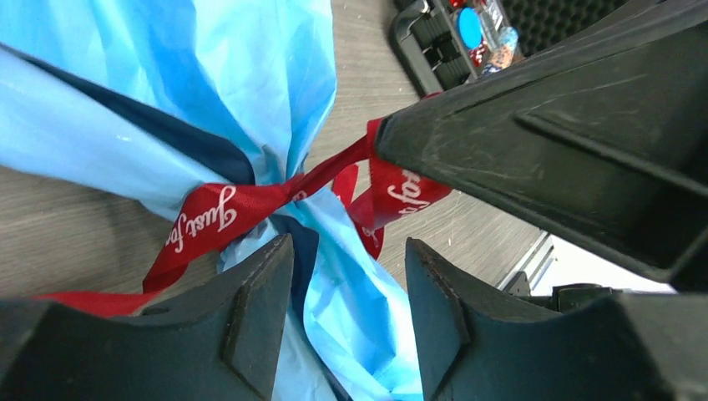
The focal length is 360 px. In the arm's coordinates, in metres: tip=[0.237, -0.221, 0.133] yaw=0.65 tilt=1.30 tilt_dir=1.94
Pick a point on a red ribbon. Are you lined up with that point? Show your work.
Red ribbon: pixel (225, 209)
Spot straight below the gripper: (346, 245)
Gap right in the picture ≈ -0.041 m
Gap up in the picture ≈ 0.012 m
Picture right, in the arm's axes = (cos(yaw), sin(yaw)) = (cos(0.65), sin(0.65)) = (0.796, 0.605)
Picture up, in the arm's axes = (-sin(yaw), cos(yaw)) = (-0.605, 0.796)
Move = gap right * picture right + gap up * picture up = -0.041 * (0.796, 0.605) + 0.012 * (-0.605, 0.796) = (-0.040, -0.015) m
Goal = tip + move = (0.237, -0.221) + (-0.040, -0.015) = (0.197, -0.236) m
Distance to move = sqrt((-0.040)^2 + (-0.015)^2) = 0.043 m
Lined up (within 0.02 m)? 0.043 >= 0.02, so no
